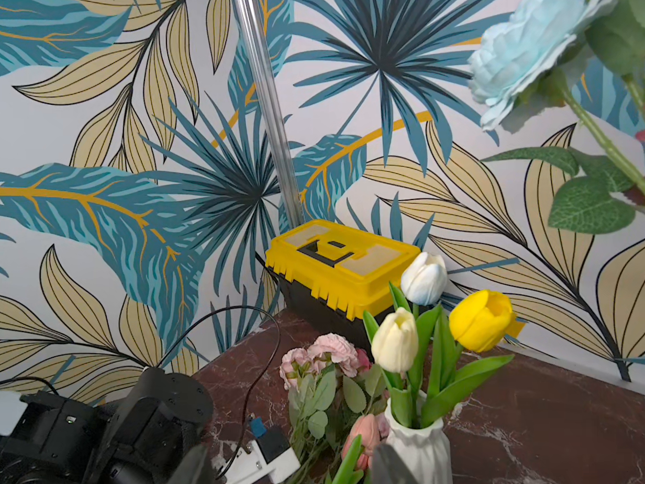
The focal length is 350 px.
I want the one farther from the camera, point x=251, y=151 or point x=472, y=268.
Point x=251, y=151.
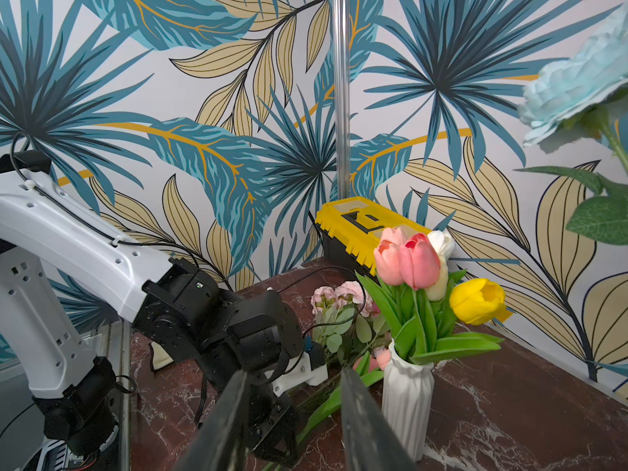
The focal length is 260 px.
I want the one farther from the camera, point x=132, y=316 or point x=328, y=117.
Point x=328, y=117.
